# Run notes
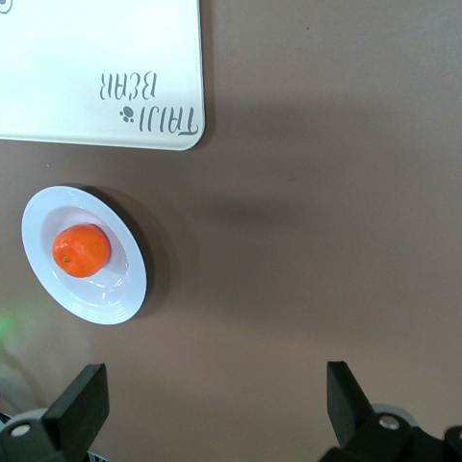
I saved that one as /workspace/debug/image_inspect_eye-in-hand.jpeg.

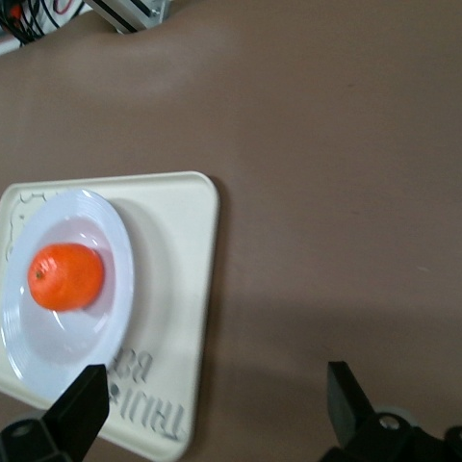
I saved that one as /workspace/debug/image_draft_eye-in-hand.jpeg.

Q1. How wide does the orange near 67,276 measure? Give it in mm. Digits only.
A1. 74

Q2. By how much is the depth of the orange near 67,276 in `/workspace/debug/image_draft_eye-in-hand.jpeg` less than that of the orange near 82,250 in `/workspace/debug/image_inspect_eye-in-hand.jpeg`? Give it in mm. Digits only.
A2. 129

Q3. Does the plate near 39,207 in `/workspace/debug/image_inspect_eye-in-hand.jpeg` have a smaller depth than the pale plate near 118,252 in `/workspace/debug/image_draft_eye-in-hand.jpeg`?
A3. no

